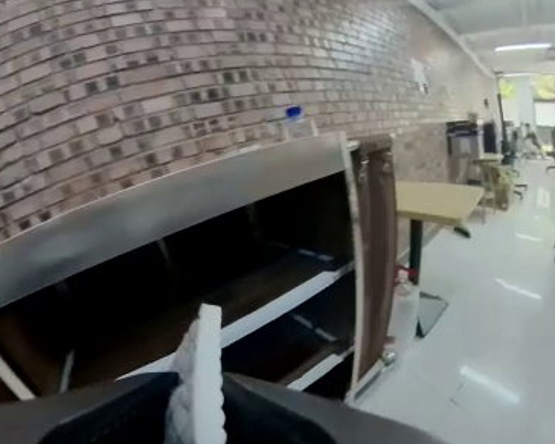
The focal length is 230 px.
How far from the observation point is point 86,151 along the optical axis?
0.57 meters

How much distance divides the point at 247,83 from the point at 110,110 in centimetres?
55.4

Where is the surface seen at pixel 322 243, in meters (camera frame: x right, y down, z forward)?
(0.123, 0.056, 0.649)

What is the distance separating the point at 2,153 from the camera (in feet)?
1.26

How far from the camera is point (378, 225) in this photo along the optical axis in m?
0.66

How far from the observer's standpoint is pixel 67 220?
0.21 metres

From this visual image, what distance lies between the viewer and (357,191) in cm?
56.6

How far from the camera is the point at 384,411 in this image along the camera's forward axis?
0.81 meters

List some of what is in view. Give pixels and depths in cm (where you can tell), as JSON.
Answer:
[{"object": "grey quilted slipper", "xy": [197, 406]}, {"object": "brick wall", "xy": [93, 55], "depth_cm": 54.3}]

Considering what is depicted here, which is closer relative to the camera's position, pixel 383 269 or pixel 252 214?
pixel 383 269

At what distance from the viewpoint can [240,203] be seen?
0.36 meters

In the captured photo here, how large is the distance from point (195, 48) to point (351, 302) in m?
1.02

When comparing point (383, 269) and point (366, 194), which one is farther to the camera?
point (383, 269)

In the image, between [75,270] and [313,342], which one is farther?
[313,342]

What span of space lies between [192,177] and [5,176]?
708 millimetres

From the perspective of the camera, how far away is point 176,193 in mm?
295

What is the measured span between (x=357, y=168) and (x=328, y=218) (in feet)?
0.45

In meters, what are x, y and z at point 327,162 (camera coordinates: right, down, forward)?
(0.099, -0.116, 0.474)
